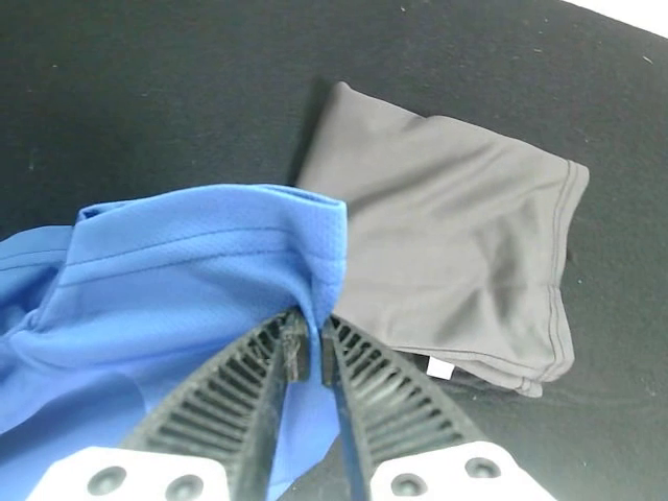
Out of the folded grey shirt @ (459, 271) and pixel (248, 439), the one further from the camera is the folded grey shirt @ (459, 271).
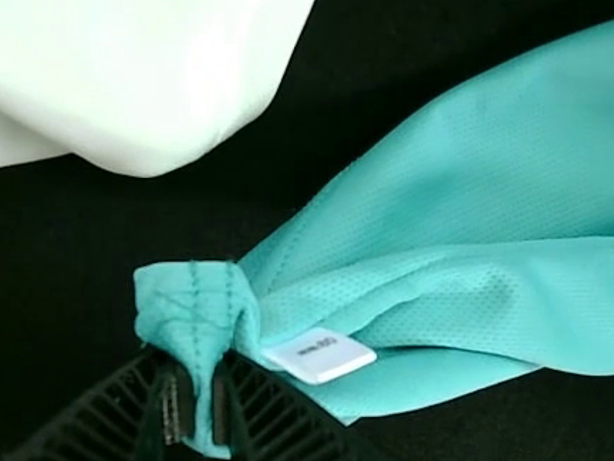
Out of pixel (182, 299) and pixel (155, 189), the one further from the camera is pixel (155, 189).
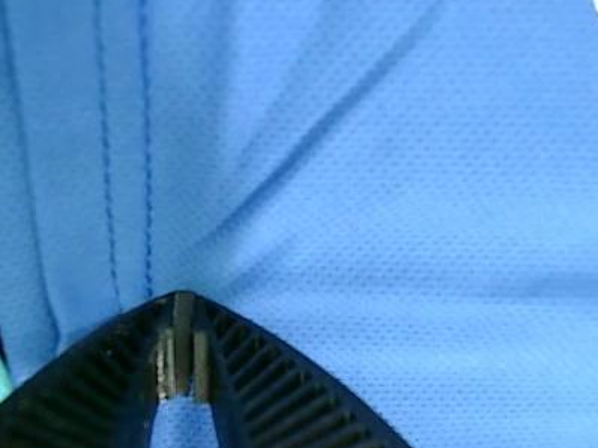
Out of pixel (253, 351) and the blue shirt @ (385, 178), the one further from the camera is the blue shirt @ (385, 178).
